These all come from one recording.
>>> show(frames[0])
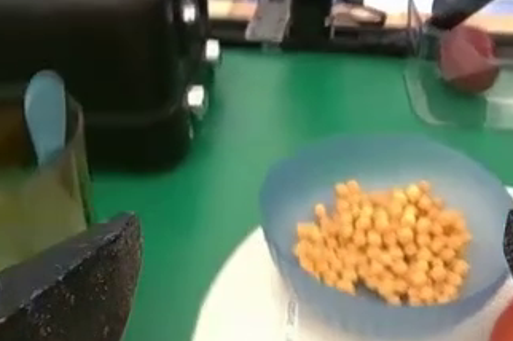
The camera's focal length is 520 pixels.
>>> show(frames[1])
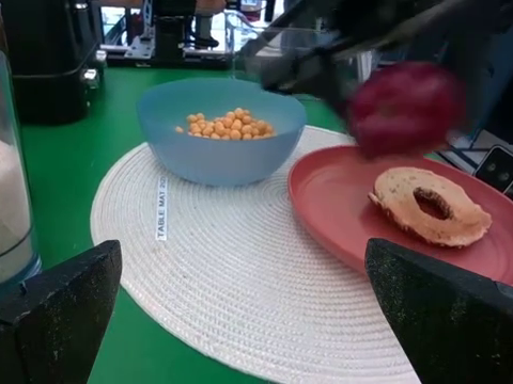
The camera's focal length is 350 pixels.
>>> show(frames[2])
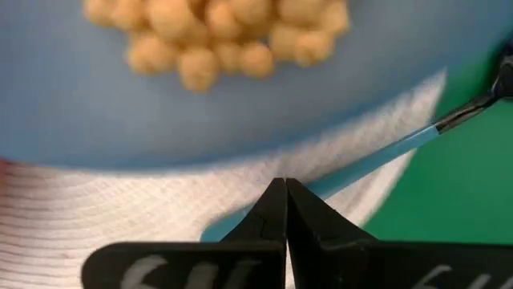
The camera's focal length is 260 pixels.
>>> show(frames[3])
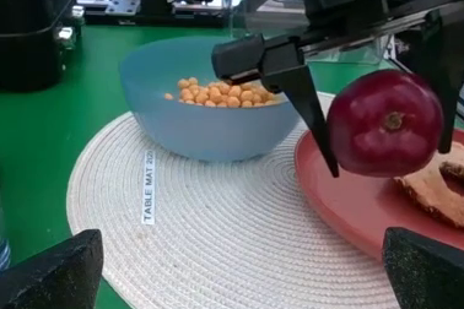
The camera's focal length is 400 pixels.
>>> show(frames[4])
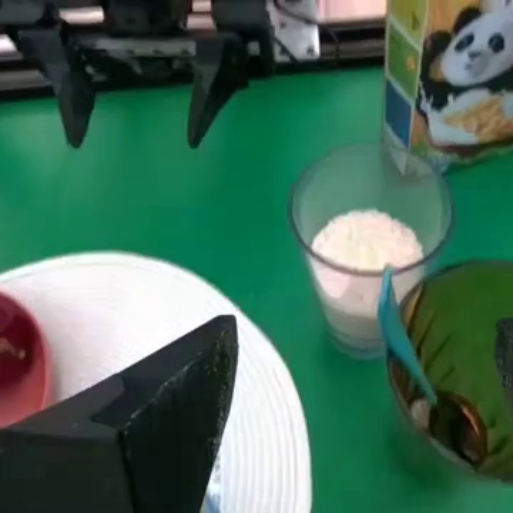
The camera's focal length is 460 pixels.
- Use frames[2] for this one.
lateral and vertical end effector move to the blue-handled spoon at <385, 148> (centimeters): right: 4.1 and up: 1.8
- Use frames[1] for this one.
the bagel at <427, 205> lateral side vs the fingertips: right
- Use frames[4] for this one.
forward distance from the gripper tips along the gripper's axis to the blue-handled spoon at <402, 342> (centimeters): 6.9
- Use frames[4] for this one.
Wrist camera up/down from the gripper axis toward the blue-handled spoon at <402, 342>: down
